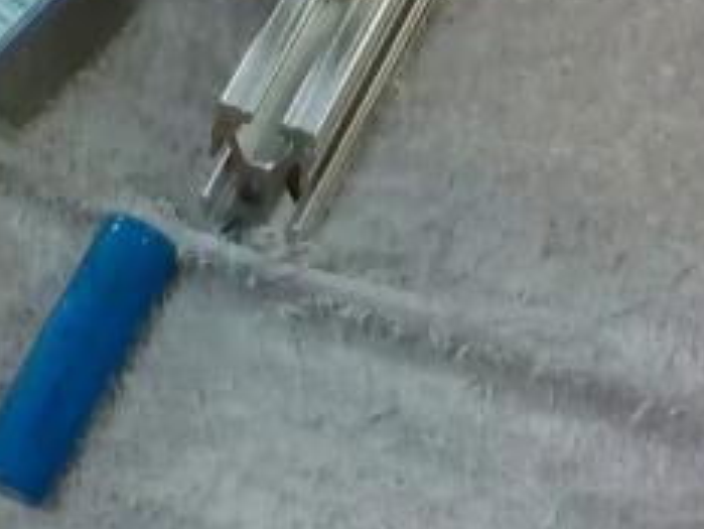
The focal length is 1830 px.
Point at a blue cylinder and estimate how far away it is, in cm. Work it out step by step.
Position in the image: (125, 273)
Endpoints: (2, 488), (151, 228)
Size in pixels = √((151 - 2)² + (488 - 228)²) = 300 px
True size ≈ 6.5 cm
Distance from the camera = focal length · true size / size in pixels = 1830 · 6.5 / 300 = 39.6 cm
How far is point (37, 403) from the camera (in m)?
0.385
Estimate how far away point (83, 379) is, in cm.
38.8
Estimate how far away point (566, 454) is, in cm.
36.5
